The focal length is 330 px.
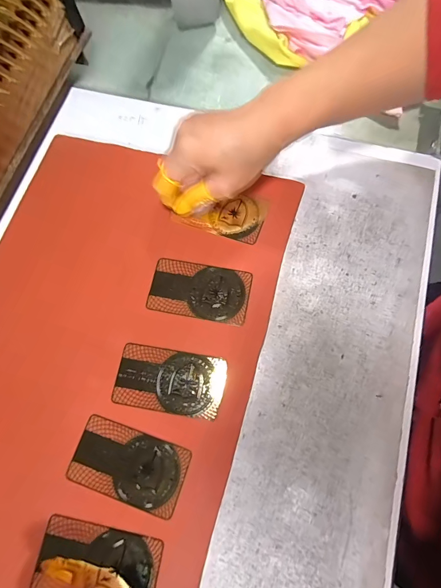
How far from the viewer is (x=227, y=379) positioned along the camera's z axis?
10.52 inches

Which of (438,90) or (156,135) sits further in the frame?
(156,135)

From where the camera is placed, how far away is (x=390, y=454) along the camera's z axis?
0.249 m

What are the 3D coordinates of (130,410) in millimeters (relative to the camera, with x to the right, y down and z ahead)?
(-71, 92, 263)

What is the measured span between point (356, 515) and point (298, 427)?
7.0 centimetres

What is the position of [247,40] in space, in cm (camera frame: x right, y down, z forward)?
(3.2, -29.6, 38.9)

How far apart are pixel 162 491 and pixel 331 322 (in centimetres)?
18.6

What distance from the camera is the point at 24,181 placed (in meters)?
0.355

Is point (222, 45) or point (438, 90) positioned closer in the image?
point (438, 90)

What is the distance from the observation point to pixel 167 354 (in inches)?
10.81

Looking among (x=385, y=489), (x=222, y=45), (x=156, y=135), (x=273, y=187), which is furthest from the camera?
(x=222, y=45)

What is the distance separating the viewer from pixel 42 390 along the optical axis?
0.939 ft

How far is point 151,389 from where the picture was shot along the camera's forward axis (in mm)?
268

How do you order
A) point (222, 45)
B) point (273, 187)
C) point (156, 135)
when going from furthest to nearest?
point (222, 45)
point (156, 135)
point (273, 187)

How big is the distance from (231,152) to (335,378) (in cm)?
19.7

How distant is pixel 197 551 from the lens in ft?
0.772

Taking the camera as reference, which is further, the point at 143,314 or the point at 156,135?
the point at 156,135

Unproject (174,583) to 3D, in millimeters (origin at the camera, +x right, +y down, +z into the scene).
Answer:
(-31, 195, 224)

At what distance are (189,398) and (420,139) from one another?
0.337m

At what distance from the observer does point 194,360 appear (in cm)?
27.3

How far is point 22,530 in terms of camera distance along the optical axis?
24.7 centimetres

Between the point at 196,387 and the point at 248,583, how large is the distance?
137 mm

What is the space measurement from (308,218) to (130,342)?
196 millimetres
